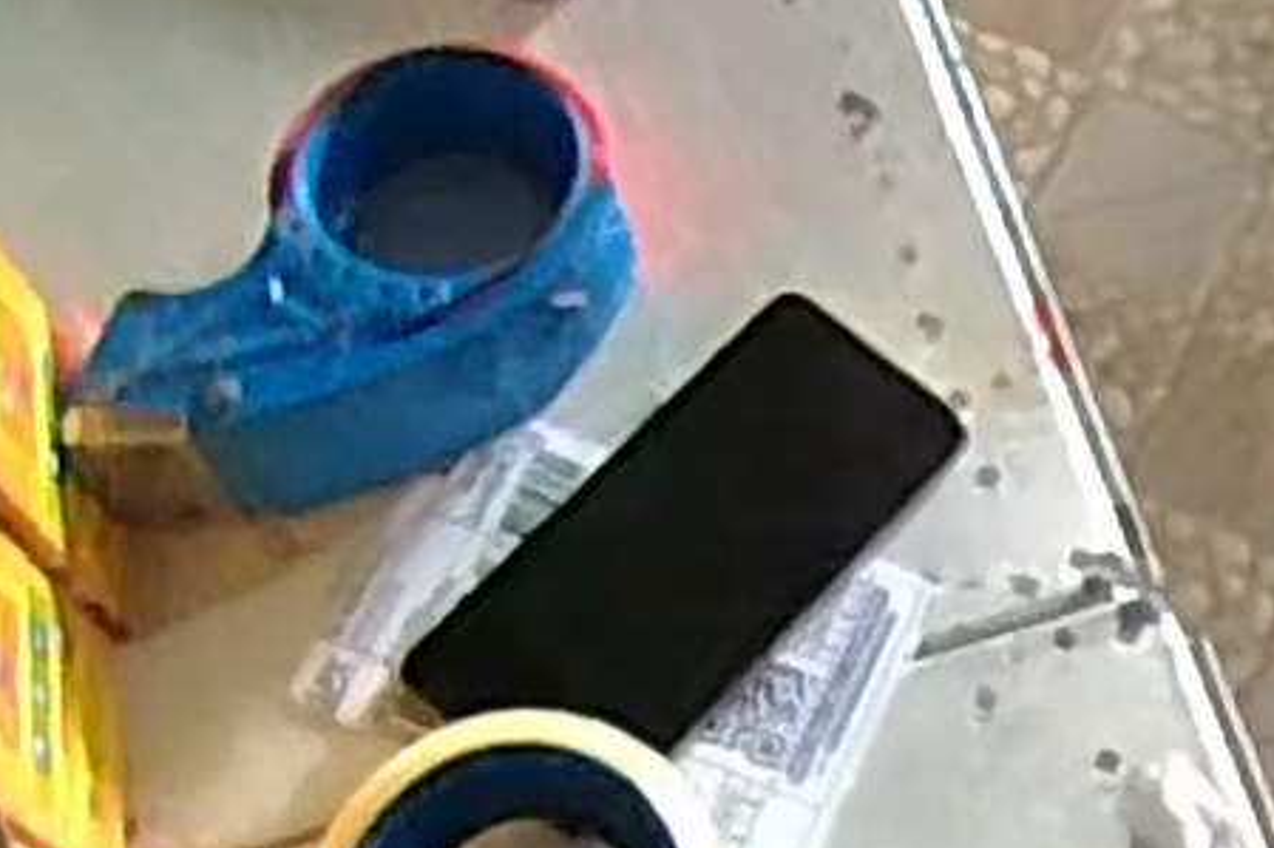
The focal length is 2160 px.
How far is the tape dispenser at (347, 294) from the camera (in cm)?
60.2
